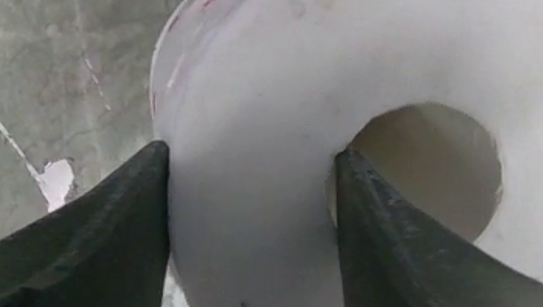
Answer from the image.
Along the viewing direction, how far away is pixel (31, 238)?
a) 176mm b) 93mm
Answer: b
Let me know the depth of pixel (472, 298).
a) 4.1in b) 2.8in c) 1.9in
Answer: b
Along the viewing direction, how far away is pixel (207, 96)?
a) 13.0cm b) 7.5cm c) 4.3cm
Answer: a
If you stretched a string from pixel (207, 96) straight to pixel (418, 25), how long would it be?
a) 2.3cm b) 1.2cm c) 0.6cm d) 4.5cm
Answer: d
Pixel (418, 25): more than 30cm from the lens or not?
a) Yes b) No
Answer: b
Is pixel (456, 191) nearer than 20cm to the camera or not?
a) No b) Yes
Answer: b
